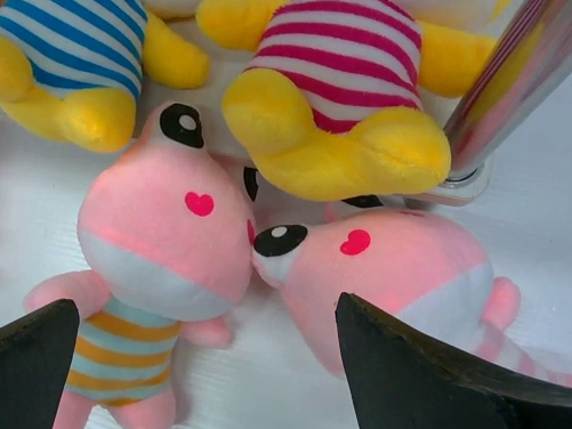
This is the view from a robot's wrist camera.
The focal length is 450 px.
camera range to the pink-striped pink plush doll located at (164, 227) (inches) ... 9
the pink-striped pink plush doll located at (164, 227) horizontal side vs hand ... left
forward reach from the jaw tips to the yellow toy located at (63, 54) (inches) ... 5
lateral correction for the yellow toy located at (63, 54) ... left
